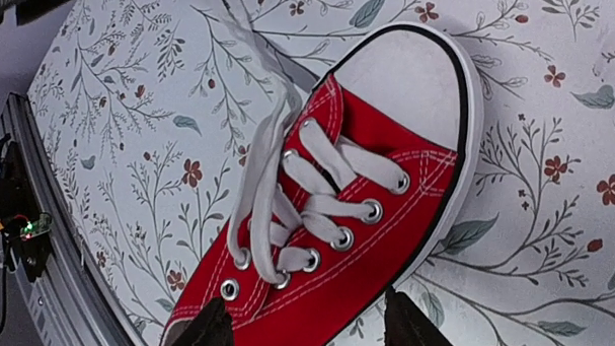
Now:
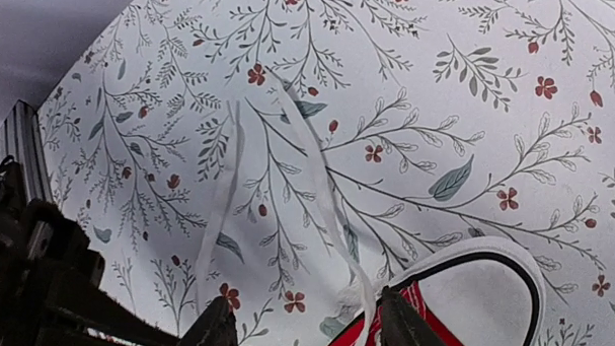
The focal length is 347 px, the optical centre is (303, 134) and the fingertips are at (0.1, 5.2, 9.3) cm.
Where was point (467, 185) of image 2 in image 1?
[384, 9]
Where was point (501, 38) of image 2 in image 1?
out of view
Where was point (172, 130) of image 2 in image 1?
[136, 52]
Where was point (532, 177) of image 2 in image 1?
out of view
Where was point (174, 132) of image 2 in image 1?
[137, 53]
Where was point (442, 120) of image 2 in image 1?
out of view
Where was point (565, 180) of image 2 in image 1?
out of view
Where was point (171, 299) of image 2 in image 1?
[146, 194]
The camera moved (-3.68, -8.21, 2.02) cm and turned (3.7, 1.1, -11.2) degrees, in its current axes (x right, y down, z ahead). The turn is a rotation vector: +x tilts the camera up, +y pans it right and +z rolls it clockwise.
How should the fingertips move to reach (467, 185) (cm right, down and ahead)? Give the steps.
In image 1: (384, 9)
Lens distortion: too large to triangulate
Depth by eye ≈ 18.5 cm
Right of the camera ≈ 9.6 cm
Down from the camera ≈ 3.0 cm
Offset = (right, down, depth) - fingertips = (9.6, 3.0, 18.5) - (0.1, 5.2, 9.3) = (9.5, -2.2, 9.2) cm
Would closing now pinch that exact spot? no
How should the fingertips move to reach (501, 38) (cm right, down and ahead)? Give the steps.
In image 1: out of view, so can't triangulate
Depth by eye ≈ 20.8 cm
Right of the camera ≈ 13.8 cm
Down from the camera ≈ -6.7 cm
Offset = (right, down, depth) - fingertips = (13.8, -6.7, 20.8) - (0.1, 5.2, 9.3) = (13.7, -11.9, 11.5) cm
Would closing now pinch that exact spot? no
